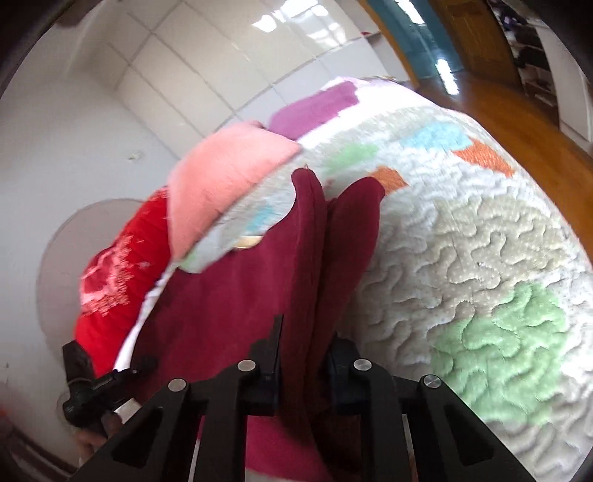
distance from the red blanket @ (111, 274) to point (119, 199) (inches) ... 52
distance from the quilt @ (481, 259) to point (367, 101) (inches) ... 20
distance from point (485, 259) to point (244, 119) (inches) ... 82
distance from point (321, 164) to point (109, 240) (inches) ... 66
